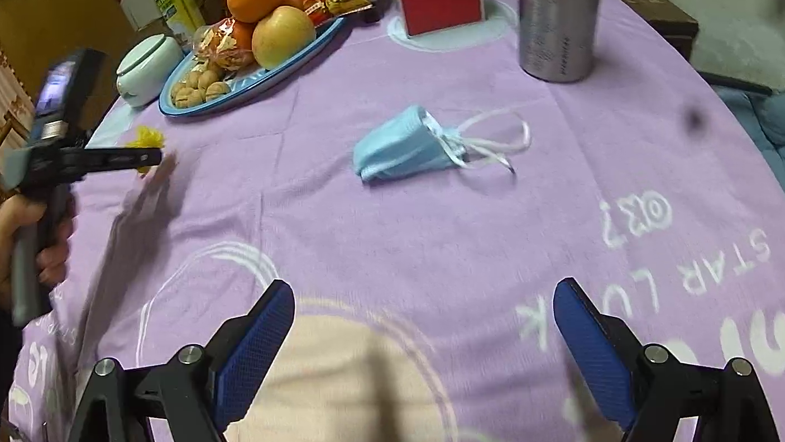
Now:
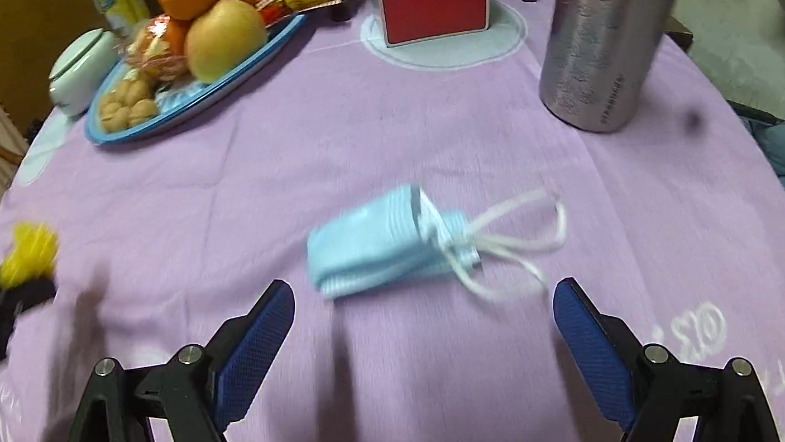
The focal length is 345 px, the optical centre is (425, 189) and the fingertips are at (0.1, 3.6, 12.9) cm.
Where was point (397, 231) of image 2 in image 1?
[410, 127]
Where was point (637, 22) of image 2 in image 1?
out of view
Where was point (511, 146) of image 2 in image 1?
[494, 93]
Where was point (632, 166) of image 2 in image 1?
[588, 102]
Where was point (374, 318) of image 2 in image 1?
[399, 194]
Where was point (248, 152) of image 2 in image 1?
[307, 110]
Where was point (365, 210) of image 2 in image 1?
[390, 121]
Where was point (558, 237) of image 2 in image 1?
[524, 143]
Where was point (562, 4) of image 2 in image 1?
out of view
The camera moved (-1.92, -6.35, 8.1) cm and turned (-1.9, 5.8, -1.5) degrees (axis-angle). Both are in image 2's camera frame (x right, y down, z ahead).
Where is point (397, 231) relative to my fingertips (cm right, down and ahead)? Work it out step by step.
Match in image 1: (410, 127)
Lens distortion: small
Corrected for the turn = (410, 127) rotated by (1.9, -5.8, 1.5) degrees = (376, 114)
Disparity in y = 114 - 231 = -117 px
Pixels from centre = 114 - 189 = -75 px
Depth = (focal length · move down - pixels from centre · move ahead) / disparity = (345 · (-6.35) - (-75) · 8.1) / (-117) = (-2190.75 - (-607.5)) / (-117) = -1583.25 / (-117) = 13.5 cm
Right of the camera = (x - centre x) · depth / focal length = (397 - 425) · 13.5 / 345 = -1.1 cm
Down from the camera = (y - centre y) · depth / focal length = (231 - 189) · 13.5 / 345 = 1.6 cm
From the fingertips = (right, down, depth) - fingertips = (-1.1, 1.6, 13.5) - (0.1, 3.6, 12.9) = (-1.2, -2.0, 0.6) cm
Between the fingers? maybe
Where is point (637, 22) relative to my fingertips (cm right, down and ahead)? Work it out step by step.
Match in image 1: out of view, so can't triangulate
Depth ≈ 14.2 cm
Right of the camera ≈ 11.3 cm
Down from the camera ≈ -8.9 cm
From the fingertips = (right, down, depth) - fingertips = (11.3, -8.9, 14.2) - (0.1, 3.6, 12.9) = (11.2, -12.5, 1.3) cm
Between the fingers? no
